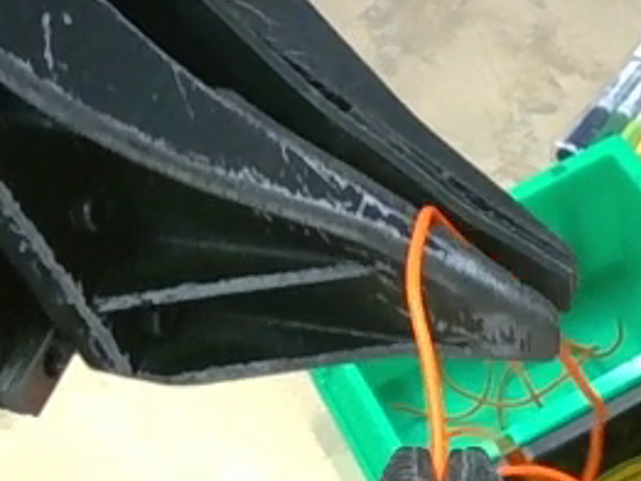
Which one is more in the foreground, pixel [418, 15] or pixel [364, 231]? pixel [364, 231]
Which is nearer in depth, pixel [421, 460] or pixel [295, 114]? pixel [421, 460]
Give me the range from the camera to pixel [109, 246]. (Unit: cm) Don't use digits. nineteen centimetres
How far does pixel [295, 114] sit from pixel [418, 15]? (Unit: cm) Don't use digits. fifty-six centimetres
